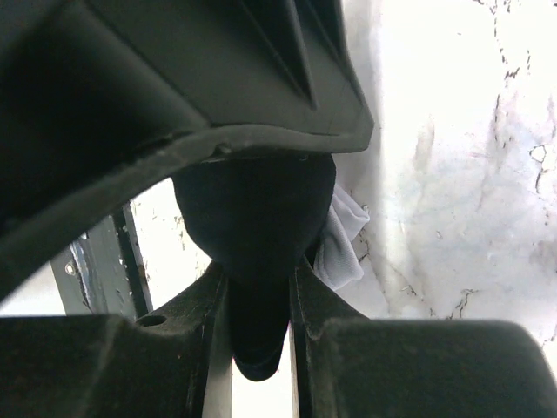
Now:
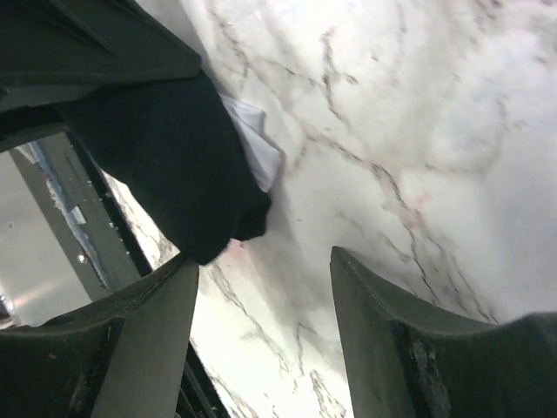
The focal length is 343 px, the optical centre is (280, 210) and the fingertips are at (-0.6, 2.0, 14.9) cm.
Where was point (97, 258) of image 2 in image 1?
[87, 275]
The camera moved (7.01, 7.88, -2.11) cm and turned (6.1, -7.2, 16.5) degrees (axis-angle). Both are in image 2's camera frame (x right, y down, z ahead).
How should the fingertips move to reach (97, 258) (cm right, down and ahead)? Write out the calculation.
In image 1: (87, 275)
Lens distortion: small
With the camera's turn undone = (87, 275) rotated by (-6.1, 7.2, -16.5) degrees = (165, 354)
Disparity in y = 354 - 258 = 96 px
Pixels from centre = 354 - 210 = 144 px
Depth = (focal length * move down - pixels from centre * move ahead) / disparity = (343 * 7.88 - 144 * (-2.11)) / 96 = (2702.84 - (-303.84)) / 96 = 3006.68 / 96 = 31.3 cm
Right of the camera ≈ -17.0 cm
Down from the camera ≈ 4.4 cm
From the fingertips = (right, down, depth) - fingertips = (-17.0, 4.4, 31.3) - (-0.6, 2.0, 14.9) = (-16.4, 2.4, 16.4) cm
Between the fingers? no
